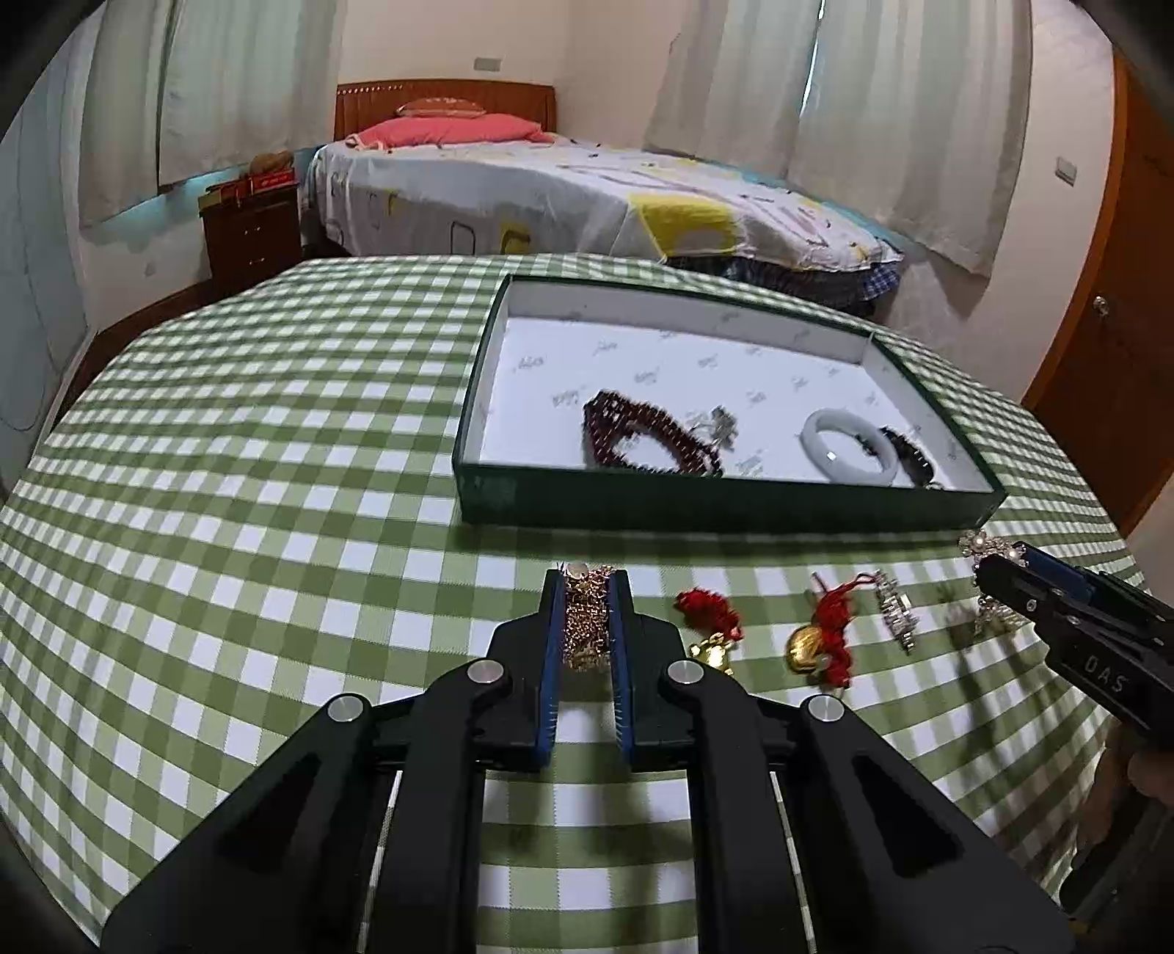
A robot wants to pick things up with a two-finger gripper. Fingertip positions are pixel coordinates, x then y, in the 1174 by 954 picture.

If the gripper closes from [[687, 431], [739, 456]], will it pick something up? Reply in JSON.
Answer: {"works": false, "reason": "misses"}

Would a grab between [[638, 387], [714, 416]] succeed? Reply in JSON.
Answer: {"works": false, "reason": "misses"}

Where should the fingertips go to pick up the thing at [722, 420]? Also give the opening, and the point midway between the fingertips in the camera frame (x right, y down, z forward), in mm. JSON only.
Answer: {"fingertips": [[694, 420], [745, 445]], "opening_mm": 32, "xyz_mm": [74, -23, 245]}

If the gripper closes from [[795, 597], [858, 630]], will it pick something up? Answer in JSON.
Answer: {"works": true}

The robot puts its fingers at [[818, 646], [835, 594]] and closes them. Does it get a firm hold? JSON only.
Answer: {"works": false, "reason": "too_narrow"}

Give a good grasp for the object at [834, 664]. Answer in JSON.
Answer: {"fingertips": [[817, 713], [836, 567]]}

